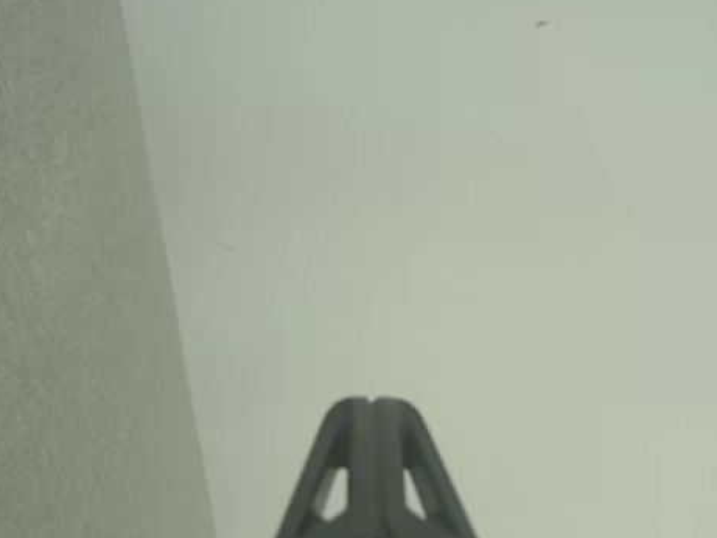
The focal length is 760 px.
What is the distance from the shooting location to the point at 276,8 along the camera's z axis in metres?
0.574

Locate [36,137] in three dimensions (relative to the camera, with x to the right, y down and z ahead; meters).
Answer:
(-0.114, -0.046, 0.276)

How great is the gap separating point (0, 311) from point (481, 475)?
56.0 centimetres

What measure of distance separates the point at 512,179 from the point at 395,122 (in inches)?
3.96

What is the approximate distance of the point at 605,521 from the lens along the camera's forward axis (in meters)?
0.705

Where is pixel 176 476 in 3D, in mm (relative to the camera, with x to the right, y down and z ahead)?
(-109, 125, 440)

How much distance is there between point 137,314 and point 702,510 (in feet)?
1.954

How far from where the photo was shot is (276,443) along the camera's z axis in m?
0.722

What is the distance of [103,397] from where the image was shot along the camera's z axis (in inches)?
12.77

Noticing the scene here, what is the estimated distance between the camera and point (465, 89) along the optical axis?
0.589 m

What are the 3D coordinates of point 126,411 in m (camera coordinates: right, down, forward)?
(-0.111, 0.068, 0.357)

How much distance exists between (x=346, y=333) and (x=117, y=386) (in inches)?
13.40

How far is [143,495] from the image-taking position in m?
0.377

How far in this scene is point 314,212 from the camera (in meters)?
0.632

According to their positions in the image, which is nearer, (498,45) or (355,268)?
(498,45)

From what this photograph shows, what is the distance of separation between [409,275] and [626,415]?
0.785ft

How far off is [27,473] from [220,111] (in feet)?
1.311

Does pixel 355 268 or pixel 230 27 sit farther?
pixel 355 268

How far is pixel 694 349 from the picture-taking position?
648mm

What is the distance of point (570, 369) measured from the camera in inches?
26.19
